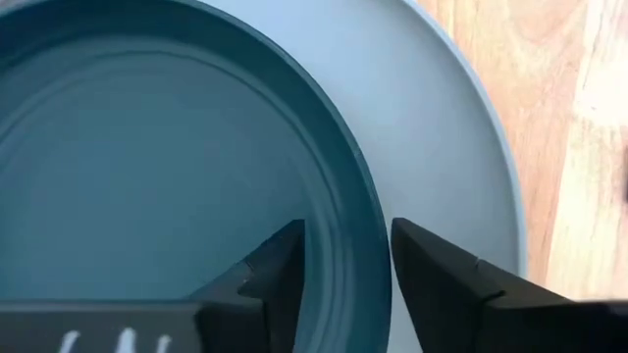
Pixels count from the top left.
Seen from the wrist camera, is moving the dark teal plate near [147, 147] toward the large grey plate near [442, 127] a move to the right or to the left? Right.
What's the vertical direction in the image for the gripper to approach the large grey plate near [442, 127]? Up.
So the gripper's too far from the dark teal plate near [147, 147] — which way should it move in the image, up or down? Up.
